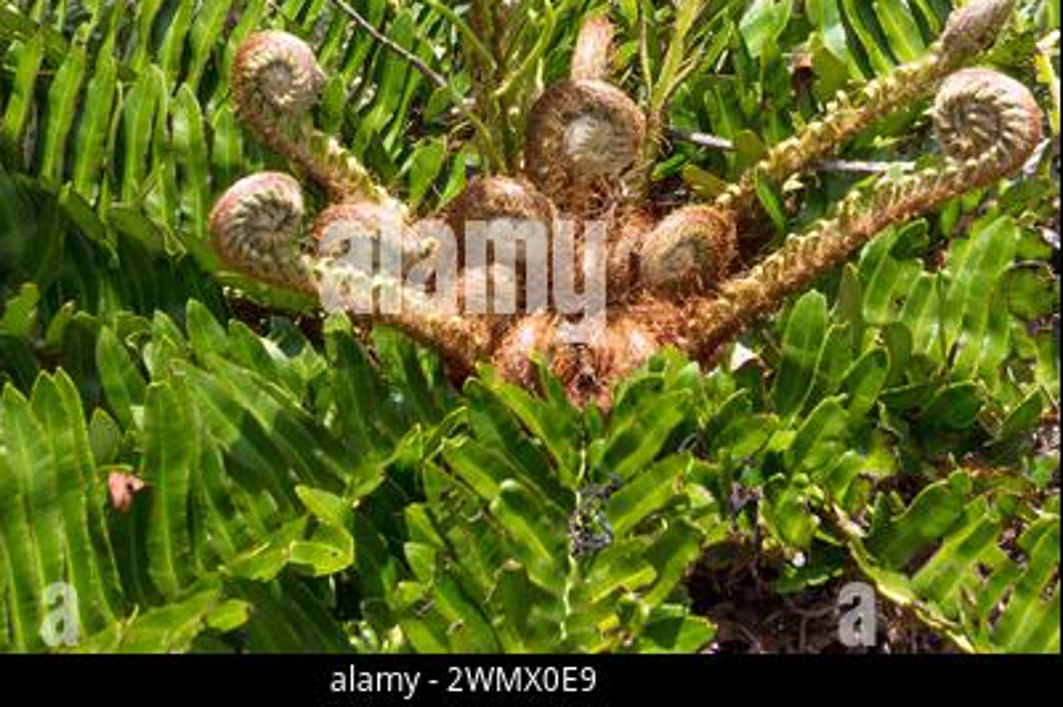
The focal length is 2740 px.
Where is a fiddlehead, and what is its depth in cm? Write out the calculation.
Pixel: (971, 163)
Edge pixels: (684, 346), (1032, 97)
Size in pixels = √((1032 - 684)² + (346 - 97)²) = 428 px
Actual size ≈ 22.0 cm
Depth = focal length × actual size / size in pixels = 2740 × 22.0 / 428 = 140.8 cm
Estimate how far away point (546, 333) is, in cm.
147.4
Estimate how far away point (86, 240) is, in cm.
152.1
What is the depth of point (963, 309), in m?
1.46
